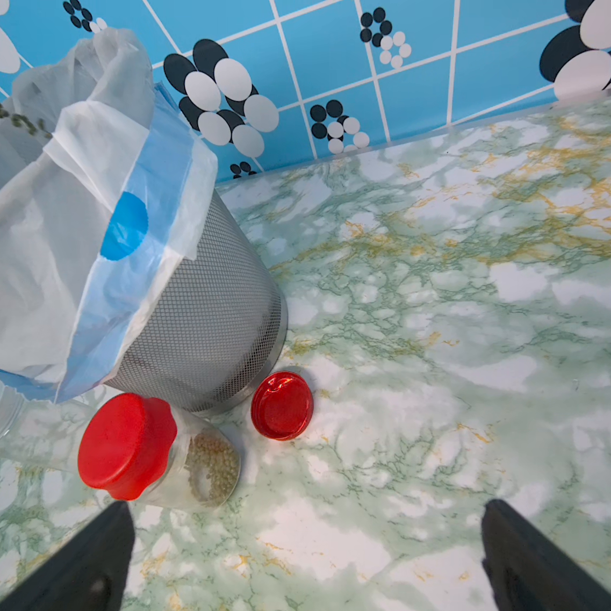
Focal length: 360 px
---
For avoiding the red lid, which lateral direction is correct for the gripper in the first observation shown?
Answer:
right
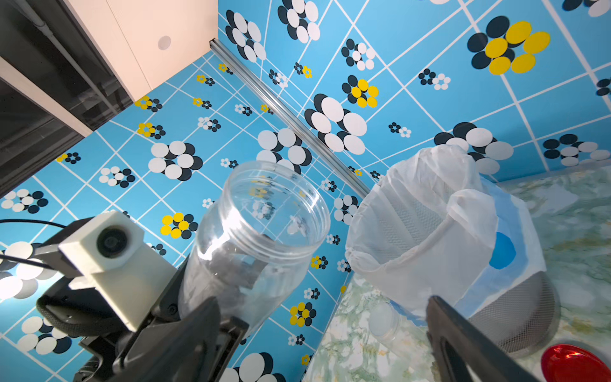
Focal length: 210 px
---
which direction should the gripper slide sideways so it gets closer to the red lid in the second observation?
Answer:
right
